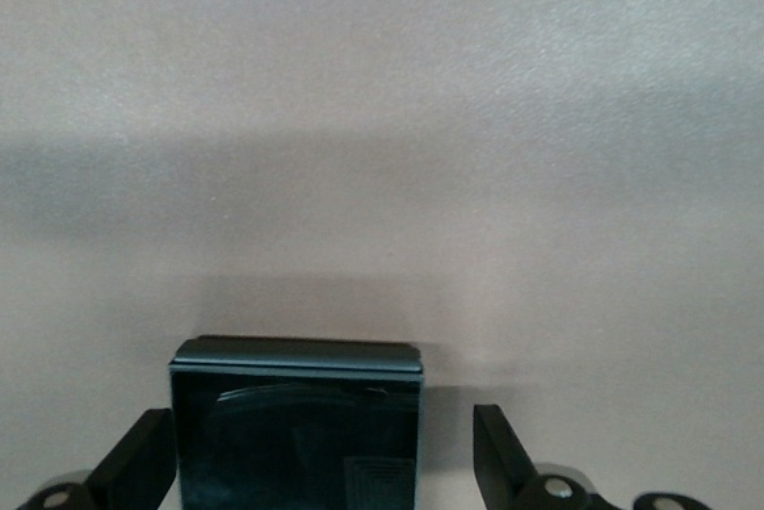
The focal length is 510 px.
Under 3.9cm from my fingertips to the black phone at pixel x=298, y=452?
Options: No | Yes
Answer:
Yes
